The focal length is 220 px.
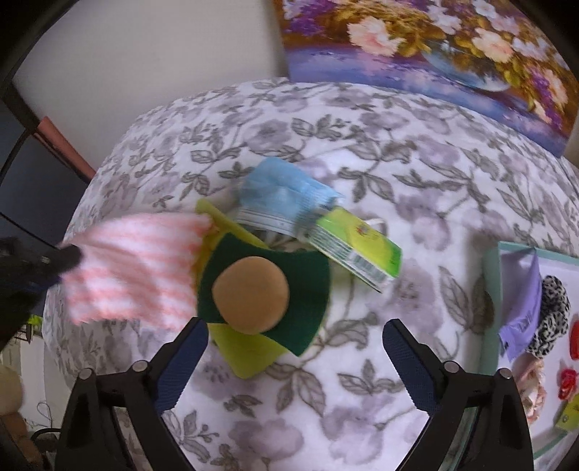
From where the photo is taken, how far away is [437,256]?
0.17 metres

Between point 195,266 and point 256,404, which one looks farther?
point 195,266

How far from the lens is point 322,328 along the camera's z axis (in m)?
0.17

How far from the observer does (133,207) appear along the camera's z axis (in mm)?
274

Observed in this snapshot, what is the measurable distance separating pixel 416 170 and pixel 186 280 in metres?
0.25

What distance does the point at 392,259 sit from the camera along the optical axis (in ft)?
0.48

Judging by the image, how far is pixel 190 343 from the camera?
86 millimetres

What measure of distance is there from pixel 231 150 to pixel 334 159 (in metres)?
0.14

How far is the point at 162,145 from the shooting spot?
12.72 inches

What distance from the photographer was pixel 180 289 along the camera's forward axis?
0.571 ft

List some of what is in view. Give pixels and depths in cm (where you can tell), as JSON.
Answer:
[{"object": "tan round puff", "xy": [250, 294], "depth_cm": 12.6}, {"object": "yellow-green cloth", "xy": [246, 355], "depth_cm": 16.6}, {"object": "lilac pouch", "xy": [521, 315]}, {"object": "blue packet", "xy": [279, 192], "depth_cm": 18.6}, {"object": "leopard-print scrunchie", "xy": [552, 319]}, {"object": "pale green box", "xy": [492, 290]}]

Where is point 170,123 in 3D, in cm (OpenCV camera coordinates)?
(-26.0, -27.9, 35.5)

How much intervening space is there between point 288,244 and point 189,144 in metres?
0.25

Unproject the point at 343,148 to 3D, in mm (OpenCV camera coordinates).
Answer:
(53, -111, 210)

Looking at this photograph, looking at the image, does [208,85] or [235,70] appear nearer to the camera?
[235,70]

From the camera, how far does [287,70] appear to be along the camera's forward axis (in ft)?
1.11

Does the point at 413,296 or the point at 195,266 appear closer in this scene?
the point at 413,296

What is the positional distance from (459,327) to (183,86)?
685 mm
